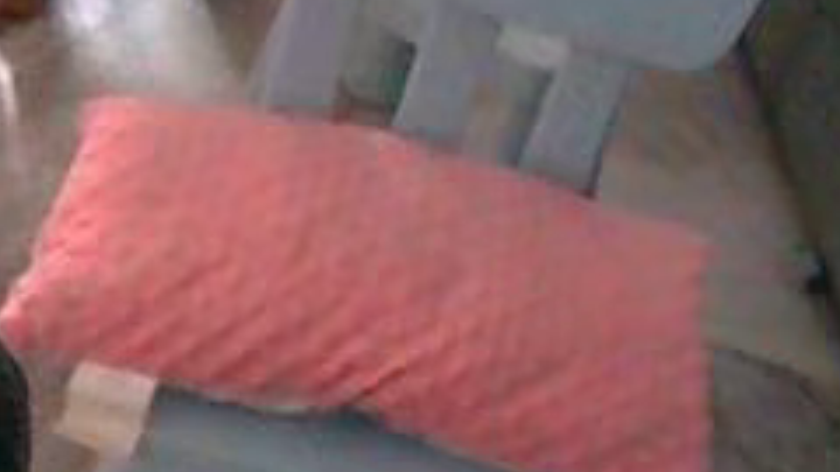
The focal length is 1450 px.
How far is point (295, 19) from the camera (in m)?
0.912
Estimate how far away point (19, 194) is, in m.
1.330
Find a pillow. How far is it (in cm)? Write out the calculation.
Location: (243, 256)
Edge pixels: (60, 196), (704, 388)
Size in pixels = sqrt((704 - 60)^2 + (388 - 196)^2) = 672 px
Physical size ≈ 38.6 cm
Depth = focal length * physical size / size in pixels = 1450 * 38.6 / 672 = 83.3 cm
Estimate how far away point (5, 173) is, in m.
1.346
